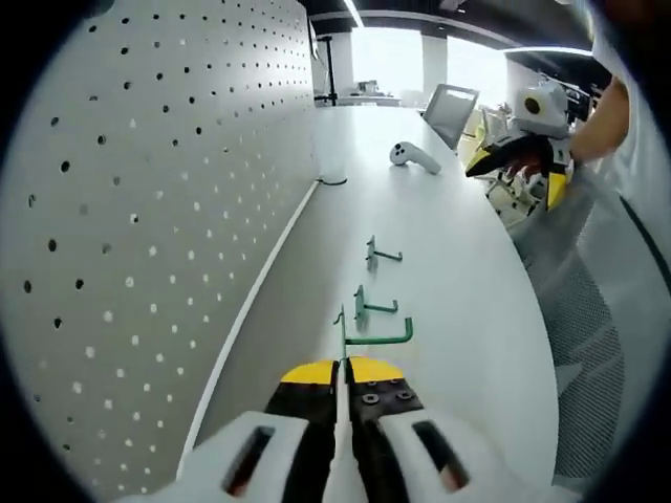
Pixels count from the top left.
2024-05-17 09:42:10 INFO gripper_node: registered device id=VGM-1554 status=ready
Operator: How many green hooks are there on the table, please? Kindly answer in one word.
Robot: Three
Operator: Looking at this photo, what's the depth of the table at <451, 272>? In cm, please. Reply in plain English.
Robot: Around 24.5 cm.
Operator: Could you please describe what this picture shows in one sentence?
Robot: A gripper with yellow-tipped fingers is over a white table with green metal hooks and a white handheld device on it, beside a white pegboard in an office-like room.
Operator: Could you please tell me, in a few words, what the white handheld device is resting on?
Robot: The white table.
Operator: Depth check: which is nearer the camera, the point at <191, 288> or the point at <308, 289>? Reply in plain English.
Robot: The point at <191, 288> is closer to the camera.
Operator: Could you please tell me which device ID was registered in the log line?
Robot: The registered device ID is VGM-1554.
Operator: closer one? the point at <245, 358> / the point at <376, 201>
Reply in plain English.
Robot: The point at <245, 358>, I think.
